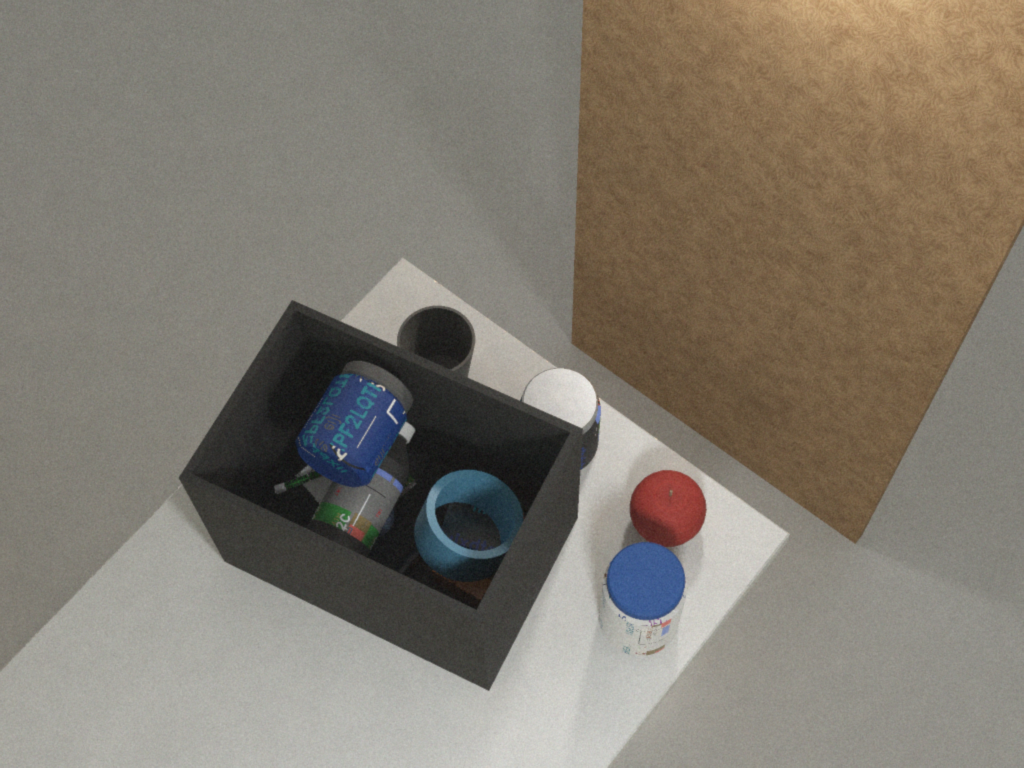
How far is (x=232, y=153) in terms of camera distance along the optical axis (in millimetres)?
2656

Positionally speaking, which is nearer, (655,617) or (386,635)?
(655,617)

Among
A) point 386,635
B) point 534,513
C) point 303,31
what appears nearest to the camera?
point 534,513

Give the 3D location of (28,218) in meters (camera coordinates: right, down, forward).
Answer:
(-0.810, -0.277, 2.605)

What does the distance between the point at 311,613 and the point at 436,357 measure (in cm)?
30.6

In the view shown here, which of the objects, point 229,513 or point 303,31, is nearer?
point 229,513

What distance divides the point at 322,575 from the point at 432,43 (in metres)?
1.536

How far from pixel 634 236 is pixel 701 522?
2.082 ft

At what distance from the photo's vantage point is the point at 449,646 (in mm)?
1430

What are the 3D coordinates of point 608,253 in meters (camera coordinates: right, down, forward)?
(0.134, -0.181, 2.159)

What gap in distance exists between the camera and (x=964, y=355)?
246.0cm

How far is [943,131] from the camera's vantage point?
1493 mm

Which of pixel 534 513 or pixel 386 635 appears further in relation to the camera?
pixel 386 635

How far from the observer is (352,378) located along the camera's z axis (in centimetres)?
141.1

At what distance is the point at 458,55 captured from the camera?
8.984 ft

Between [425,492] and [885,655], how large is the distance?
3.116ft

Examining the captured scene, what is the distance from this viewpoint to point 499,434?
1.469 metres

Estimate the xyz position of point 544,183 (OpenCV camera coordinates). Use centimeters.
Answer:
(5.5, -33.8, 261.7)

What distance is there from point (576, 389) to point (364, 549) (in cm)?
26.7

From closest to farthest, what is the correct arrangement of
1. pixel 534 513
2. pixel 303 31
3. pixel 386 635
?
pixel 534 513 < pixel 386 635 < pixel 303 31

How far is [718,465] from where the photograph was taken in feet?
7.825

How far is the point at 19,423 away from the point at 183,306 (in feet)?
1.037

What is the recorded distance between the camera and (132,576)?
61.62 inches
